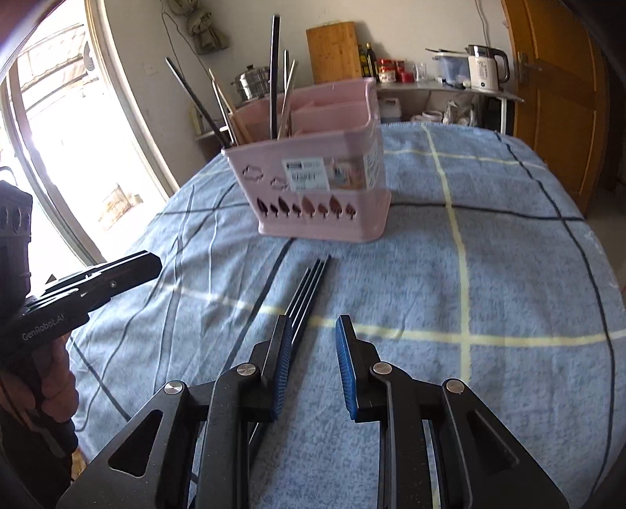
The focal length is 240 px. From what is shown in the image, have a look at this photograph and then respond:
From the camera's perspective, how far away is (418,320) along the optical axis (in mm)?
156

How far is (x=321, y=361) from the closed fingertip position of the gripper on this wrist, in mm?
43

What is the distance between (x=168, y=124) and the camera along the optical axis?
1050 millimetres

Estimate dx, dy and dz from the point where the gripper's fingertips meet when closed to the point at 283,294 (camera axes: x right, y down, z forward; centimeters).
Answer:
(-2.5, -1.0, 7.7)

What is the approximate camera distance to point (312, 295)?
0.646 ft

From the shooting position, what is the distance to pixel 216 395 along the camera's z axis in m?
0.06

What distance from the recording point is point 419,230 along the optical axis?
216 mm

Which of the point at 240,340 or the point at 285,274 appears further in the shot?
the point at 285,274

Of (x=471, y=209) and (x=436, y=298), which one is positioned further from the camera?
(x=471, y=209)

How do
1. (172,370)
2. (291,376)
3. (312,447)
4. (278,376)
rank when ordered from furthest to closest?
(172,370), (291,376), (312,447), (278,376)

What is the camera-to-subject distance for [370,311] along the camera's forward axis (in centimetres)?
17.4

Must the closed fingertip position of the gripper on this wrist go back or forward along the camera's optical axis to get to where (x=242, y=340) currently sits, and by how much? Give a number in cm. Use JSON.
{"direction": "forward", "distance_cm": 5.4}

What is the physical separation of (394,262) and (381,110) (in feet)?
4.48

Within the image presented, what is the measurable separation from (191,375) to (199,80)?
1743mm

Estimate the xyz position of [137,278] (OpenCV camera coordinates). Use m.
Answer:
(-0.114, 0.010, 0.127)

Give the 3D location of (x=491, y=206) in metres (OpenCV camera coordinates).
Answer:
(0.204, -0.064, 0.211)

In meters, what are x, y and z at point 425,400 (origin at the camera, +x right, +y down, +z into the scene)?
(0.037, 0.045, 0.063)

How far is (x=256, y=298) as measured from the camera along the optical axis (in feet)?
0.69

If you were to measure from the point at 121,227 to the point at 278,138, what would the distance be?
12.018ft

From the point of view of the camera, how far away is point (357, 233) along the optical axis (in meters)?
0.23

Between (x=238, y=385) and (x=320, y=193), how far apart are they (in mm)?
177

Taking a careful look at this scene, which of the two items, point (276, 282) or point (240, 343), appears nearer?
point (240, 343)

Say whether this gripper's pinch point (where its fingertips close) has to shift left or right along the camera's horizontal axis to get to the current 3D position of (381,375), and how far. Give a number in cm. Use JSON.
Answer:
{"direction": "right", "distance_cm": 2.3}

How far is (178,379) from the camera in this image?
0.17 metres

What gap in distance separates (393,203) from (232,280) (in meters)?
0.19

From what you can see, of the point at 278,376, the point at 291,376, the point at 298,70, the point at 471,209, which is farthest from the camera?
the point at 298,70

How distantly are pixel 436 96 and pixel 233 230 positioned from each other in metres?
1.50
